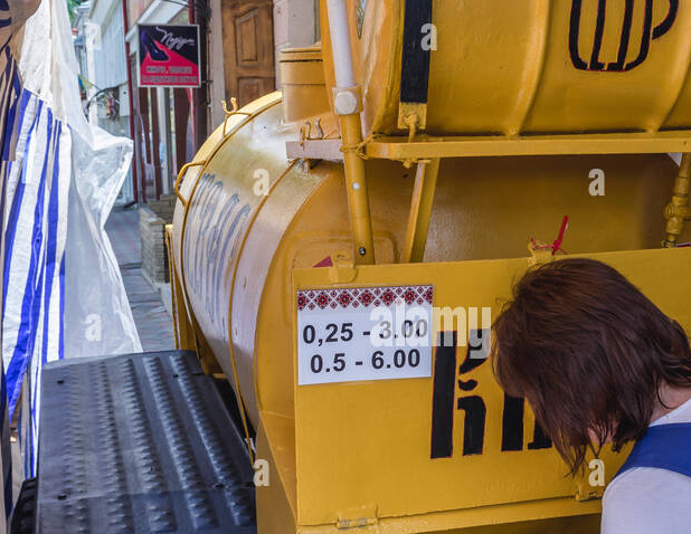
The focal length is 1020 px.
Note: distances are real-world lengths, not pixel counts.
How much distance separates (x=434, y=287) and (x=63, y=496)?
1.48 metres

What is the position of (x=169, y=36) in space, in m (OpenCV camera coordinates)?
(-2.64, -3.46, 16.25)

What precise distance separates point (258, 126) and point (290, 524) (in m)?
2.38

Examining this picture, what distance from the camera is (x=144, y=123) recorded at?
30.9 metres

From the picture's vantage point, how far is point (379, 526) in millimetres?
2282

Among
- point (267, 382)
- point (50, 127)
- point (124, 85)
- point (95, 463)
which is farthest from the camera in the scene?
point (124, 85)

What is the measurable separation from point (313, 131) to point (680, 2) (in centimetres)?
109

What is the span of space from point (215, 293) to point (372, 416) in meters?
1.65

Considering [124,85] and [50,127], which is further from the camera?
[124,85]

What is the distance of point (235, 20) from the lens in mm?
13776

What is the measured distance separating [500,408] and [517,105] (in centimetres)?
69

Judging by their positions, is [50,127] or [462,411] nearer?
[462,411]

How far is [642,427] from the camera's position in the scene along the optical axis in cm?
182

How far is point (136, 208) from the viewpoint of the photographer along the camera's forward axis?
29.1m

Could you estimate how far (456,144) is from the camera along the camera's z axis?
2.25 meters

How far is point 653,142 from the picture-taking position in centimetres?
236

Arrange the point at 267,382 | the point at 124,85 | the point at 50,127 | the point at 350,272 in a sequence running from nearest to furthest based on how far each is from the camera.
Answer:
the point at 350,272
the point at 267,382
the point at 50,127
the point at 124,85

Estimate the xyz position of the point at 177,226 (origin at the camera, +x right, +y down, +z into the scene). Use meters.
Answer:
(-0.84, -0.19, 5.27)

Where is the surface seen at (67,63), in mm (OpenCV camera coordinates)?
(-1860, -1354, 7268)

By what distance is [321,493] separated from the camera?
2.25 metres

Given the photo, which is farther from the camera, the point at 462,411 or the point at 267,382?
the point at 267,382

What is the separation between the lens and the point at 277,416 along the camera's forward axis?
2.80m

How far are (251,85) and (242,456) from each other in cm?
1077
